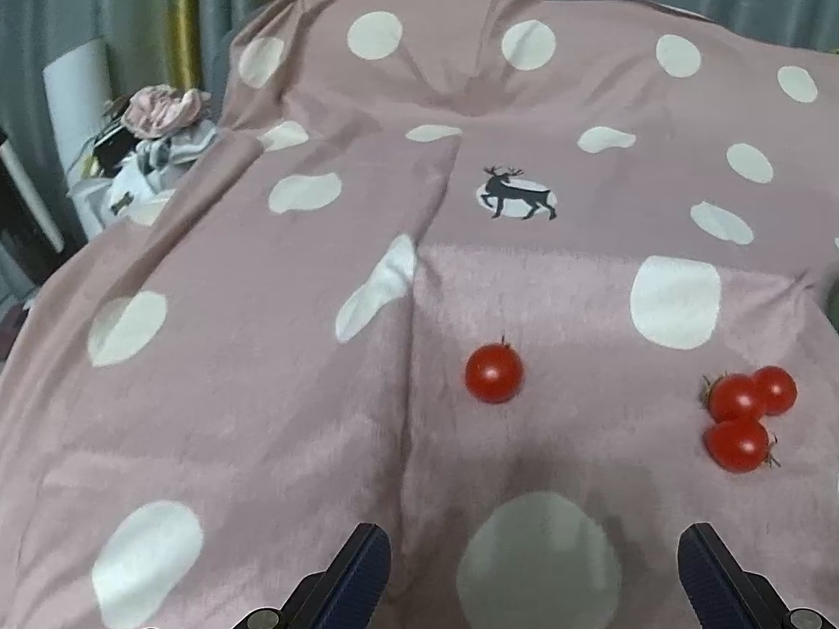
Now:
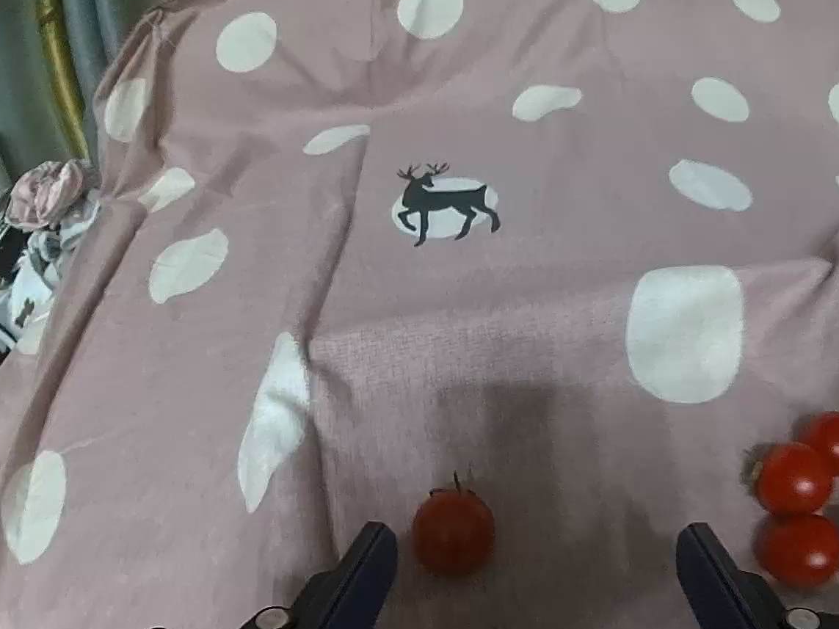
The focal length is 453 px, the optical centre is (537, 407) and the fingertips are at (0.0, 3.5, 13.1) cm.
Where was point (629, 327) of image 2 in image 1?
[634, 286]
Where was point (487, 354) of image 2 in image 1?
[536, 278]
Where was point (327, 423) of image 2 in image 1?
[421, 294]
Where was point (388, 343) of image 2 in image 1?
[472, 258]
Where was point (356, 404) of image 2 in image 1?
[442, 289]
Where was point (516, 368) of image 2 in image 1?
[554, 292]
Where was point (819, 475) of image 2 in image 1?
[756, 397]
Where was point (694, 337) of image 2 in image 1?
[681, 305]
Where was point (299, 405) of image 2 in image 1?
[405, 277]
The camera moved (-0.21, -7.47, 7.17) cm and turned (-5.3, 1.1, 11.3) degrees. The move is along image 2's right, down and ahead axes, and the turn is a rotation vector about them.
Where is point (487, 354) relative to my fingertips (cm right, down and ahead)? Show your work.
Same point in image 1: (536, 278)
Lens distortion: small
Without the rotation = (536, 278) rotated by (5.3, -1.1, -11.3) degrees = (497, 235)
Disparity in y = 235 - 354 = -119 px
Pixels from centre = 235 - 407 = -172 px
Depth = (focal length * move down - pixels from centre * move ahead) / disparity = (453 * (-7.47) - (-172) * 7.17) / (-119) = (-3383.91 - (-1233.24)) / (-119) = -2150.67 / (-119) = 18.1 cm
Right of the camera = (x - centre x) * depth / focal length = (487 - 537) * 18.1 / 453 = -2.0 cm
Down from the camera = (y - centre y) * depth / focal length = (354 - 407) * 18.1 / 453 = -2.1 cm
Offset = (right, down, depth) - fingertips = (-2.0, -2.1, 18.1) - (0.0, 3.5, 13.1) = (-2.0, -5.6, 5.0) cm
Would the fingertips close on that exact spot? no
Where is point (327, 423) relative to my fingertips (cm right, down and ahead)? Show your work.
Same point in image 1: (421, 294)
Lens distortion: small
Without the rotation = (421, 294) rotated by (5.3, -1.1, -11.3) degrees = (384, 275)
Disparity in y = 275 - 423 = -148 px
Pixels from centre = 275 - 407 = -132 px
Depth = (focal length * move down - pixels from centre * move ahead) / disparity = (453 * (-7.47) - (-132) * 7.17) / (-148) = (-3383.91 - (-946.44)) / (-148) = -2437.47 / (-148) = 16.5 cm
Right of the camera ~ -8.2 cm
Down from the camera ~ 0.6 cm
Offset = (right, down, depth) - fingertips = (-8.2, 0.6, 16.5) - (0.0, 3.5, 13.1) = (-8.2, -2.9, 3.4) cm
Would the fingertips close on that exact spot? no
